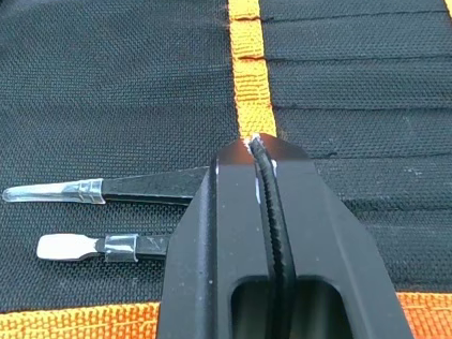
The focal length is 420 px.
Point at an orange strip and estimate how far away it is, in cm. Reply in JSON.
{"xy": [251, 75], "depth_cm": 12.9}
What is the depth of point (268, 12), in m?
0.145
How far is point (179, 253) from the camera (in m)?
0.063
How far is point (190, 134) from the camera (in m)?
0.121
